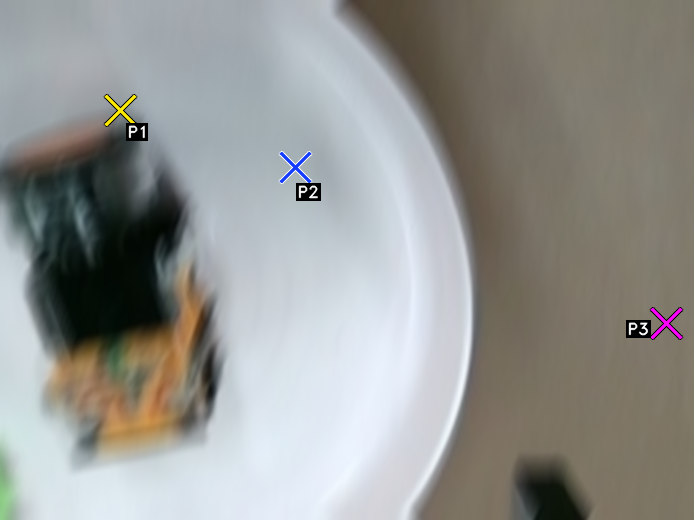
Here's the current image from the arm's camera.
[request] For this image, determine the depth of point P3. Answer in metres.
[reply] 0.240 m.
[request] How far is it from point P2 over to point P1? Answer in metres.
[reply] 0.042 m.
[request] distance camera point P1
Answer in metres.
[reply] 0.225 m.
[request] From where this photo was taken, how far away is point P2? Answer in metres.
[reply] 0.227 m.
